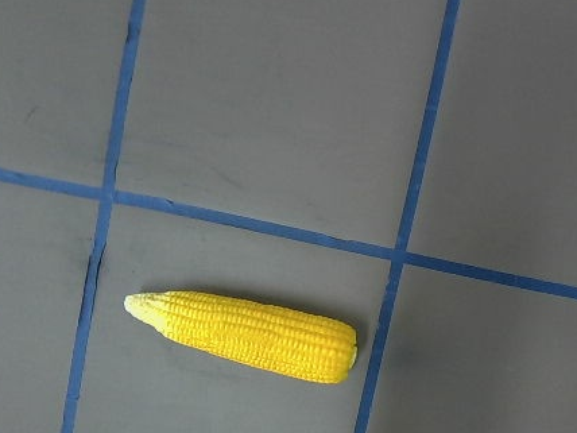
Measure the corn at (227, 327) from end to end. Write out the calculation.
Physical size ≈ 18.6 cm
Edges: (124, 302), (355, 358)
Size in the image = √((355 - 124)² + (358 - 302)²) = 238 px
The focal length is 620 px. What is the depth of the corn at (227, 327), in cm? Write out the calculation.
Depth = focal length · physical size / size in the image = 620 · 18.6 / 238 = 48.5 cm
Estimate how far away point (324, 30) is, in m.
0.49
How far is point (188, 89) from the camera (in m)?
0.49
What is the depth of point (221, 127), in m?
0.50
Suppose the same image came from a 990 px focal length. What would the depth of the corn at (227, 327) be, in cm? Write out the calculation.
Depth = focal length · physical size / size in the image = 990 · 18.6 / 238 = 77.4 cm
